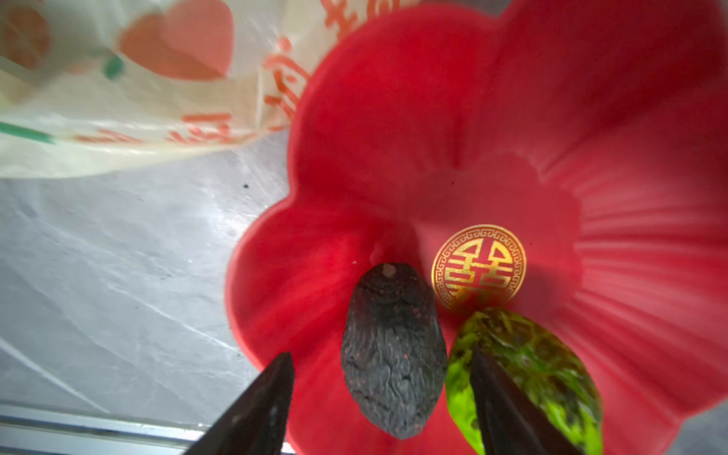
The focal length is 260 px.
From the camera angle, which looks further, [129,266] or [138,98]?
[129,266]

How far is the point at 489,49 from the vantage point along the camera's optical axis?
0.300 feet

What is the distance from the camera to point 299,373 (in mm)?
133

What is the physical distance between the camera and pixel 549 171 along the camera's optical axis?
0.14m

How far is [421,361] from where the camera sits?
115mm

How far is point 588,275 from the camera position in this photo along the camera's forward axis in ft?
0.54

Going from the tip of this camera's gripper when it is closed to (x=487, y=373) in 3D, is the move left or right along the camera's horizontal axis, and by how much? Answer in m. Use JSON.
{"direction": "right", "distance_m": 0.033}

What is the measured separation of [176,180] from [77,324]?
120 mm

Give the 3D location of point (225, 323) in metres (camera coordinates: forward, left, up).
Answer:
(0.168, 0.099, -0.063)

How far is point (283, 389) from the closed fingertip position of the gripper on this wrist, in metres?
0.03

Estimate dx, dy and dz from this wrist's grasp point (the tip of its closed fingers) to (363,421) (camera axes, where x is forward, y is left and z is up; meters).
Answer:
(0.061, 0.008, -0.063)

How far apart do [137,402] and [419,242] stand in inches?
9.09

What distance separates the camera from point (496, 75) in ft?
0.34

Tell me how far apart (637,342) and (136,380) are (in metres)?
0.33

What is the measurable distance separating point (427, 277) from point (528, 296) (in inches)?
2.72

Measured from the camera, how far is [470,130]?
128 millimetres

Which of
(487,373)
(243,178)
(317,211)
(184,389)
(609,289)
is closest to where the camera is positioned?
(487,373)

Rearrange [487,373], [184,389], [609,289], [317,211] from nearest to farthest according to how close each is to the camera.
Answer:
[487,373], [317,211], [609,289], [184,389]

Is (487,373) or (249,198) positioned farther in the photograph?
(249,198)

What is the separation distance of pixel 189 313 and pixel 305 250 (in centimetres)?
10.6

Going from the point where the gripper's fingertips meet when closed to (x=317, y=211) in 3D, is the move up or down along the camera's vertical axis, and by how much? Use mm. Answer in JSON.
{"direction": "up", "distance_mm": 55}

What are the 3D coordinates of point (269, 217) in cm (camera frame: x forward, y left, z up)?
(9.6, 3.9, 0.2)

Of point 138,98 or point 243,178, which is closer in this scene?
point 138,98

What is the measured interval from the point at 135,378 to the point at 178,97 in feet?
0.63

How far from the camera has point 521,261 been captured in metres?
0.16

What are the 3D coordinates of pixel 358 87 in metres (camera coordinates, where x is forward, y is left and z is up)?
(0.092, 0.006, 0.045)

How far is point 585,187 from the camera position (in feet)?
0.48
